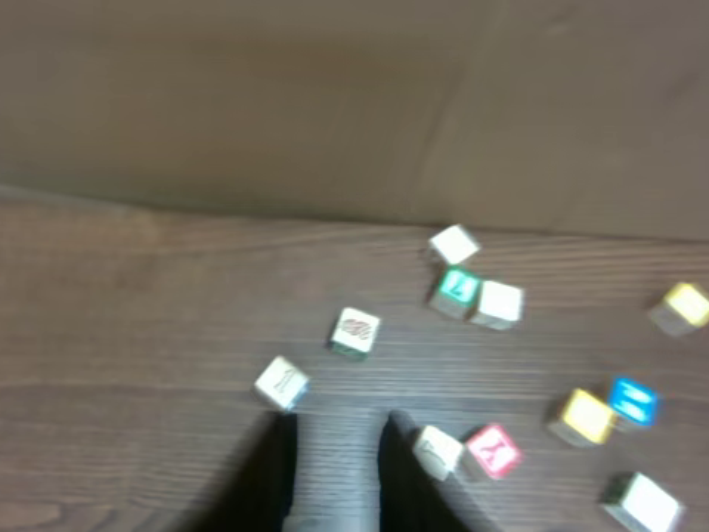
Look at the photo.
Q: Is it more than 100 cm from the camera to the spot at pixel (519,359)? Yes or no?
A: No
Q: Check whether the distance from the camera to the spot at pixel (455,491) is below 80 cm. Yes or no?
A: Yes
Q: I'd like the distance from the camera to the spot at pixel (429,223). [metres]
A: 0.471 m
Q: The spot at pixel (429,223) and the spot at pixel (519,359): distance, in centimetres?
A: 14.8 cm
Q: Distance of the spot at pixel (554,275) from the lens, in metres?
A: 0.463 m
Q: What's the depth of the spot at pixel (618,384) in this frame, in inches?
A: 15.2 in
